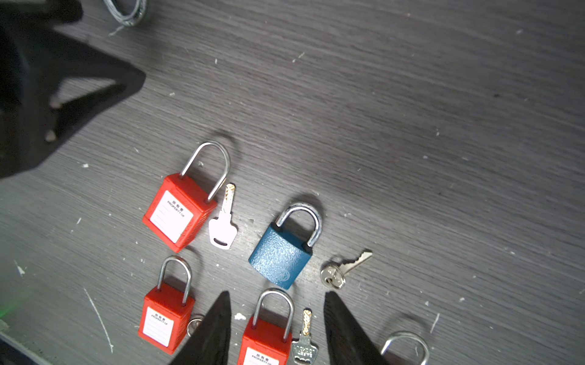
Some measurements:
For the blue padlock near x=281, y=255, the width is 3.6 centimeters.
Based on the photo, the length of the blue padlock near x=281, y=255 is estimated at 6.2 centimeters.
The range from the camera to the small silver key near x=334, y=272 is 15.3 centimeters.
